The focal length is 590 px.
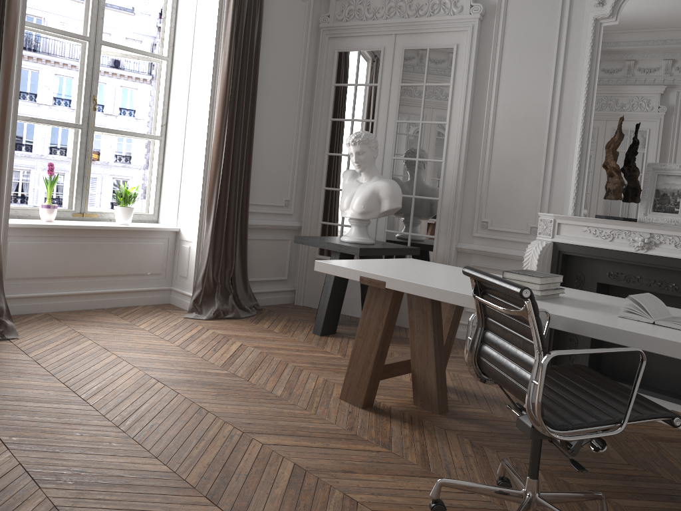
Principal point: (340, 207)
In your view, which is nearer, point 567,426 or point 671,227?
point 567,426

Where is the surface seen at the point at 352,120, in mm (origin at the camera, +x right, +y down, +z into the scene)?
(110, -821, 5548)

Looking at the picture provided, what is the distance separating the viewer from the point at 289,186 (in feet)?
18.8

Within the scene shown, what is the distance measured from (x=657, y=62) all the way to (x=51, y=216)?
185 inches

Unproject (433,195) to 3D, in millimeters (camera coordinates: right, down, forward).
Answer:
(819, -103, 5153)

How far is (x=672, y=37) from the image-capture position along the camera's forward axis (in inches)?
163

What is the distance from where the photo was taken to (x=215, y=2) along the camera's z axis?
16.6 ft

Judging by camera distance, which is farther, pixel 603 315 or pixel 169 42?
pixel 169 42

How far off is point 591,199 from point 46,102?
646 centimetres

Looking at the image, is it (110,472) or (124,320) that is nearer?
(110,472)

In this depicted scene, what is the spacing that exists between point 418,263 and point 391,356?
36.4 inches

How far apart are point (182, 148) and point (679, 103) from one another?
3967mm

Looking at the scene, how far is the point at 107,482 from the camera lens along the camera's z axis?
7.15 feet

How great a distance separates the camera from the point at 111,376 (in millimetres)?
3285

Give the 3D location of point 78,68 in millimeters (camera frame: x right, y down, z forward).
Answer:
(-3401, -1808, 7621)

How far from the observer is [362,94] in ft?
18.1

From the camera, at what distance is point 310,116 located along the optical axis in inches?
231

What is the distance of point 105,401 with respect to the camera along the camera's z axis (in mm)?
2931

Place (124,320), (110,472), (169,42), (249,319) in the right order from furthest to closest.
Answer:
(169,42) → (249,319) → (124,320) → (110,472)

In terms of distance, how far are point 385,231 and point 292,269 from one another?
1103 millimetres

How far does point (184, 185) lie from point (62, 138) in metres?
3.26

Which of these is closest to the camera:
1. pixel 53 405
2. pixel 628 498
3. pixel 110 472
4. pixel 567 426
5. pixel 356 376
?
pixel 567 426

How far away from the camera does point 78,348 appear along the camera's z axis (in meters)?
3.73
